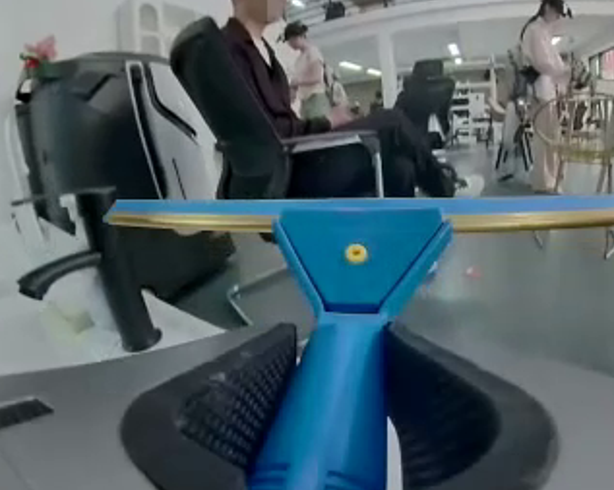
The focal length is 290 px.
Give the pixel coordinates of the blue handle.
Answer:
[322, 456]

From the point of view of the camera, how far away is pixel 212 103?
2.652 ft

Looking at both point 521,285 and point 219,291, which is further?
point 219,291

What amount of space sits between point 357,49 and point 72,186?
21.913 ft

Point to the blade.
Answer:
[547,221]

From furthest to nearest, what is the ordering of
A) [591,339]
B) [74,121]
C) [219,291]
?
1. [219,291]
2. [74,121]
3. [591,339]

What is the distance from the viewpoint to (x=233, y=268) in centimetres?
163.7

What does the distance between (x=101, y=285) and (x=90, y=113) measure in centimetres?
100.1

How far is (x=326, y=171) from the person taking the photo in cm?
87.2

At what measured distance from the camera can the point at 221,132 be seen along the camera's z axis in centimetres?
91.2

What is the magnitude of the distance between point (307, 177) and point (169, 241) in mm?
805

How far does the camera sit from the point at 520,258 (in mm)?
1237

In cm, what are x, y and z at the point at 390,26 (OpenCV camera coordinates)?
(169.2, -448.9, 482.9)

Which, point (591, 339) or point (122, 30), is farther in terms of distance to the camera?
point (122, 30)

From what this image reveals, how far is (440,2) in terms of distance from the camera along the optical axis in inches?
159.67

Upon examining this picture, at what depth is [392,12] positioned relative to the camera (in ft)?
15.13

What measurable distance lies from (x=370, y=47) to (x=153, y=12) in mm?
5200

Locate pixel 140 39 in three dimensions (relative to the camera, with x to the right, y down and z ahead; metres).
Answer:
(-1.459, -1.627, 1.918)

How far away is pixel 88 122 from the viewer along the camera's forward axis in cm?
92.7
